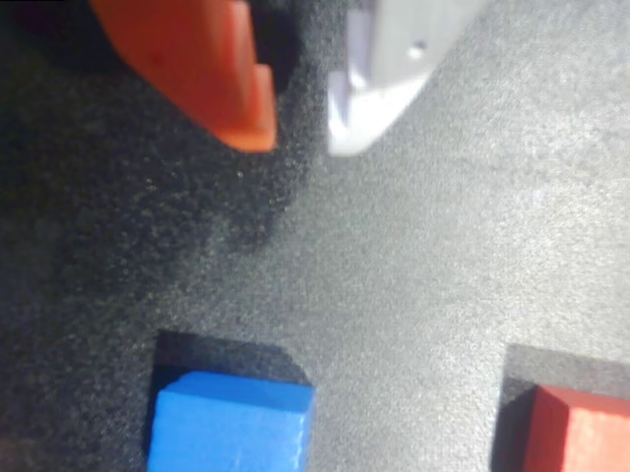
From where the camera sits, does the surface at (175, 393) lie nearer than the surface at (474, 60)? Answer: yes
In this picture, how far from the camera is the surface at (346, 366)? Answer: About 16.0 centimetres from the camera.
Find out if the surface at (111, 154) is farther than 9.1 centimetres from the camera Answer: yes
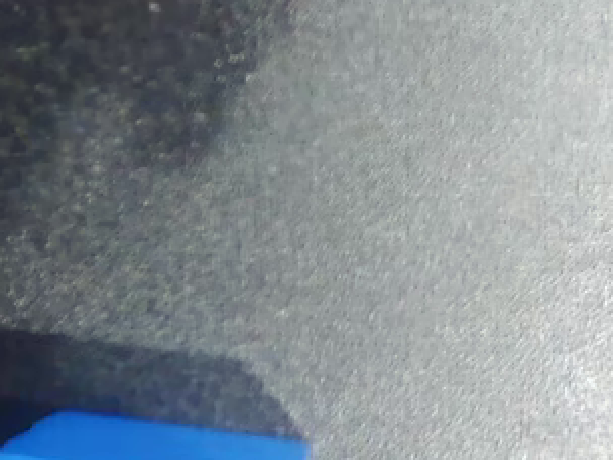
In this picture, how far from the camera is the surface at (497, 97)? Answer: About 16.2 centimetres from the camera.
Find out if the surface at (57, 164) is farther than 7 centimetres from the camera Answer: yes
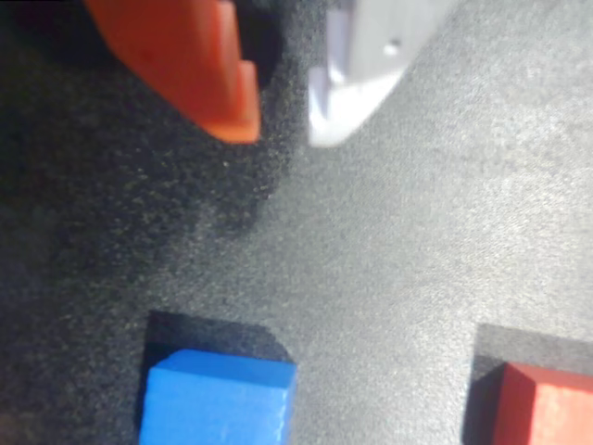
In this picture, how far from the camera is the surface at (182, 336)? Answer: About 16.3 centimetres from the camera.
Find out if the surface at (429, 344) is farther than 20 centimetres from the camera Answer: no
